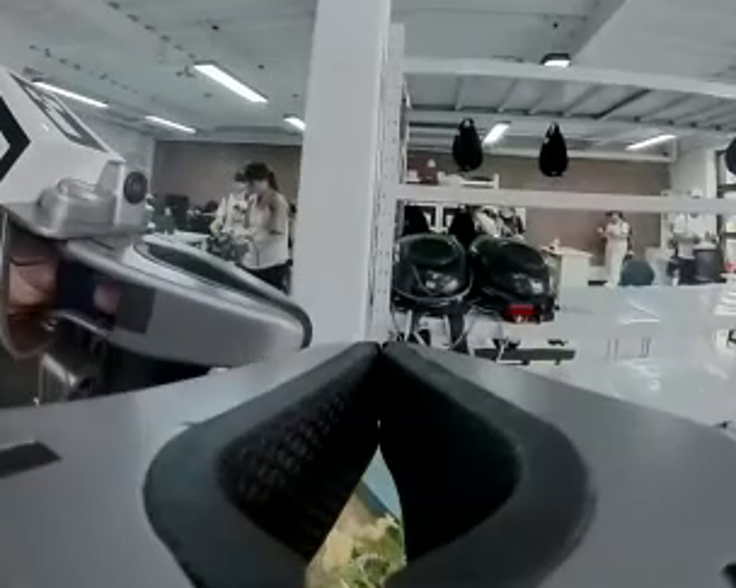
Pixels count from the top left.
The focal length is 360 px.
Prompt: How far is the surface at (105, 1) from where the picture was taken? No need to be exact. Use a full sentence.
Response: Along the camera's viewing axis, the surface at (105, 1) is 2.1 metres out.

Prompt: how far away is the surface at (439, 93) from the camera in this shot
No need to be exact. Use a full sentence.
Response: From the lens, the surface at (439, 93) is about 1.3 metres away.

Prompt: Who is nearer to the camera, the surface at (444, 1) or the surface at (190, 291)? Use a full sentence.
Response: Checking the surface at (444, 1) against the surface at (190, 291), the one with less depth is the surface at (190, 291).

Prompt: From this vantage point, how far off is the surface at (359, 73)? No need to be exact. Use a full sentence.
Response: The range from the camera to the surface at (359, 73) is 1.0 metres.

